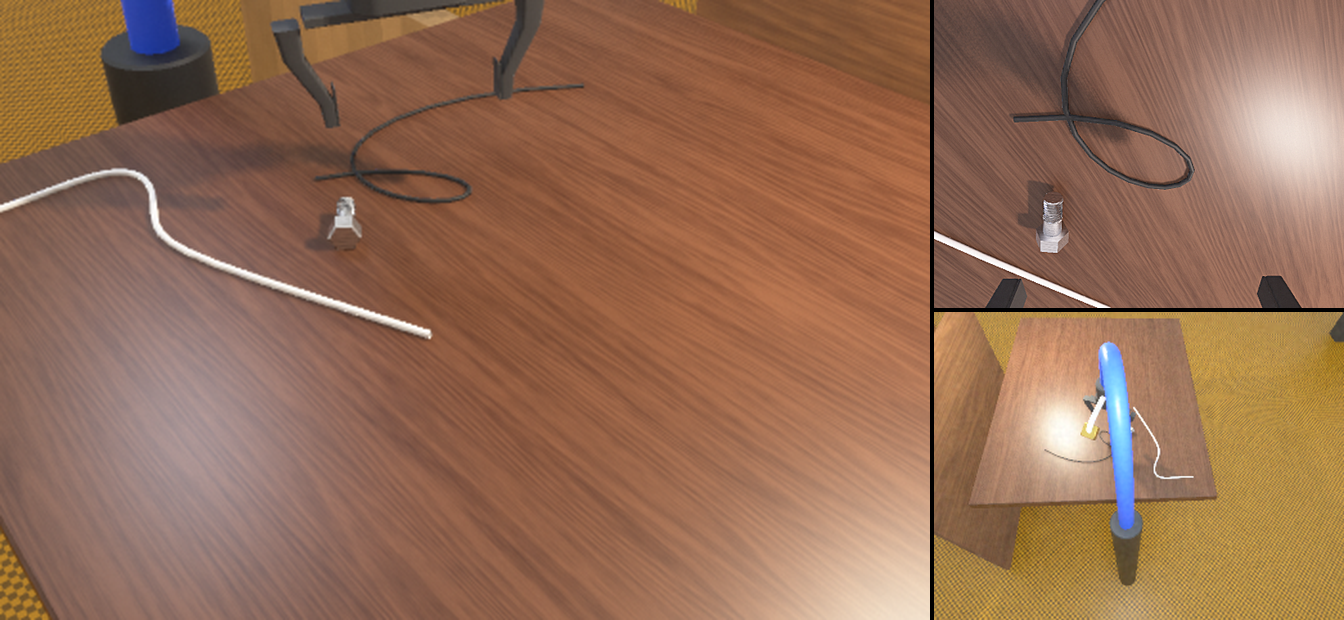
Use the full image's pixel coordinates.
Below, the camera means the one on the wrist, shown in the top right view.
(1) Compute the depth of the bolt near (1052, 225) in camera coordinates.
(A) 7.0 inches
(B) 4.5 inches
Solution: (A)
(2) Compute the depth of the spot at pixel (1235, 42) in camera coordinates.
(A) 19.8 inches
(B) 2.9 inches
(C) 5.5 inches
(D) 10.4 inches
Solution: (C)
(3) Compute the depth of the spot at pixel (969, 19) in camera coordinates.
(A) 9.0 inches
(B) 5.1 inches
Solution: (B)
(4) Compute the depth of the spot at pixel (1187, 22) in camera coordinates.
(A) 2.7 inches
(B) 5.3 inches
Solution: (B)
